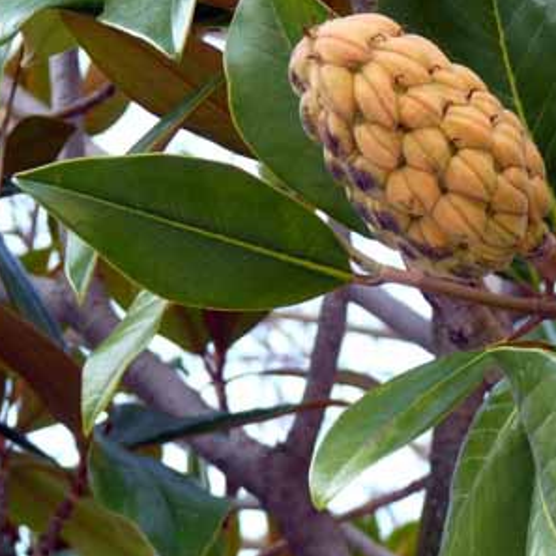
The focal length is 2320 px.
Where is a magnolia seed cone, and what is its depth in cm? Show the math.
Location: (420, 146)
Edge pixels: (311, 29), (523, 253)
Apparent span = sqrt((523 - 311)**2 + (253 - 29)**2) = 308 px
Real span ~ 8.3 cm
Depth = focal length * real span / apparent span = 2320 * 8.3 / 308 = 62.5 cm
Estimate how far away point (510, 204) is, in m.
0.638
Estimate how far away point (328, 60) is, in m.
0.620
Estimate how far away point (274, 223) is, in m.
0.693
